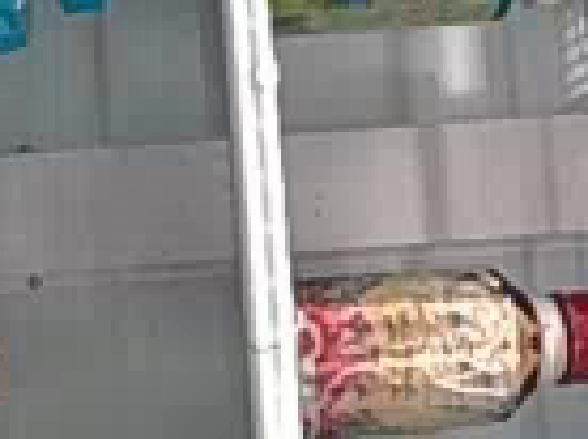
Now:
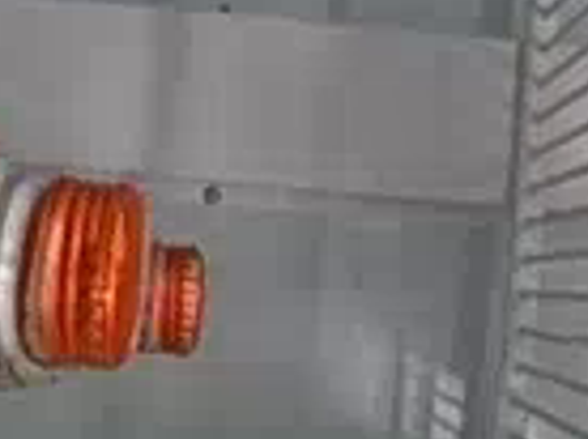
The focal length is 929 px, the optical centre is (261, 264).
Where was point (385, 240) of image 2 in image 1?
[162, 294]
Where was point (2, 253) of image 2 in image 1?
out of view
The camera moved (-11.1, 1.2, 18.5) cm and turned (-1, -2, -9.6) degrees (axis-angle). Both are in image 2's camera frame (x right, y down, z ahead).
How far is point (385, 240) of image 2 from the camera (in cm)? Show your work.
In image 1: (162, 294)
Lens distortion: small
Corrected for the turn = (162, 294) rotated by (1, 2, 9.6) degrees = (192, 264)
Parallax in x = 192 - 385 = -193 px
Pixels from centre = 192 - 261 = -69 px
Depth = (focal length * move right - pixels from centre * move ahead) / parallax = (929 * (-11.1) - (-69) * 18.5) / (-193) = (-10311.9 - (-1276.5)) / (-193) = -9035.4 / (-193) = 46.8 cm
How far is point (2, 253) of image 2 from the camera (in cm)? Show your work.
In image 1: out of view, so can't triangulate
Depth by eye ~ 17.2 cm
